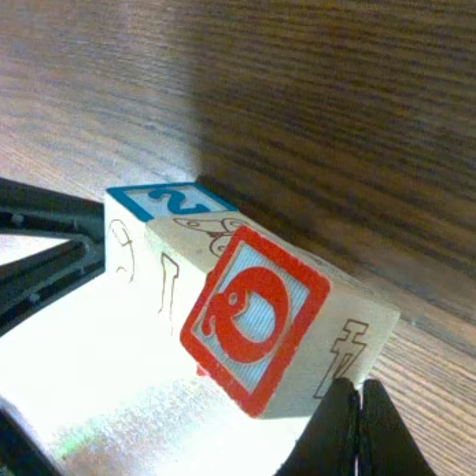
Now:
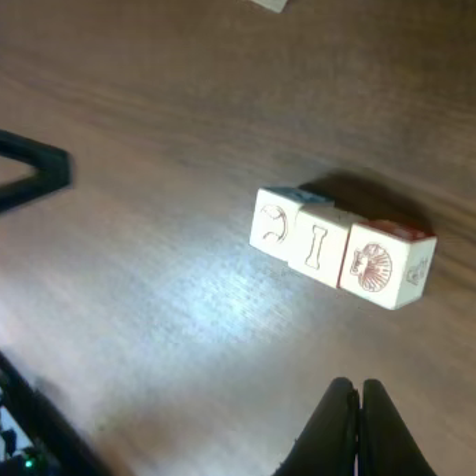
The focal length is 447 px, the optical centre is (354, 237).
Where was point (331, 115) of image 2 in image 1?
[206, 48]
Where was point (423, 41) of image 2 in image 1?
out of view
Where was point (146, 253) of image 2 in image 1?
hidden
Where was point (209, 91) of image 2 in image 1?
[44, 30]
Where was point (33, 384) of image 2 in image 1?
out of view
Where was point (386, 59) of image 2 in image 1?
out of view
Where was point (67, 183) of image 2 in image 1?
moved
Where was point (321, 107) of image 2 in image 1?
[189, 35]
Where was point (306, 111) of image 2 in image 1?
[170, 46]
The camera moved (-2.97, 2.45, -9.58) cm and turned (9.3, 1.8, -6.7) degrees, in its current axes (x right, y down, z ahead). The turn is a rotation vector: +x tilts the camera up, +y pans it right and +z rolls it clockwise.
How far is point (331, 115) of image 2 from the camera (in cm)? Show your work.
Match in image 1: (206, 48)
Lens distortion: small
Without the rotation = (206, 48) rotated by (-9.3, -1.8, 6.7) degrees = (217, 111)
Disparity in x = 217 - 331 = -114 px
Pixels from centre = 217 - 354 = -137 px
Depth = (focal length × move right - pixels from centre × move ahead) / disparity = (447 × (-2.97) - (-137) × (-9.58)) / (-114) = (-1327.59 - 1312.46) / (-114) = -2640.05 / (-114) = 23.2 cm
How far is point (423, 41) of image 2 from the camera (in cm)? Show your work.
Match in image 1: out of view, so can't triangulate
Depth ≈ 19.8 cm
